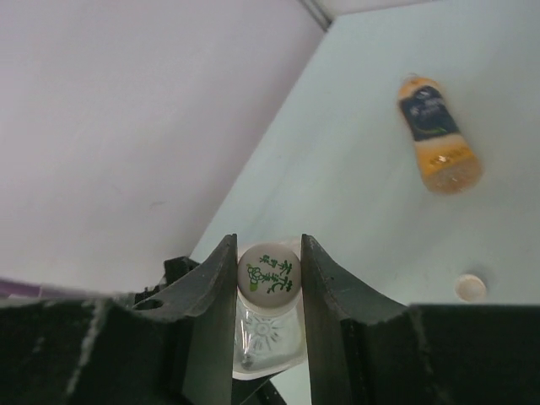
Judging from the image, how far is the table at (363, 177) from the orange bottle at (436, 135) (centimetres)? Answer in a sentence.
The distance is about 14.8 cm.
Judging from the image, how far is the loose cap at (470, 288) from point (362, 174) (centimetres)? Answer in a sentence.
The distance is about 24.2 cm.
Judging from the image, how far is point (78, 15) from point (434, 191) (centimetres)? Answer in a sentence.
The distance is about 66.7 cm.
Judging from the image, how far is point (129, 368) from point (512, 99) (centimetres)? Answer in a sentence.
The distance is about 52.8 cm.
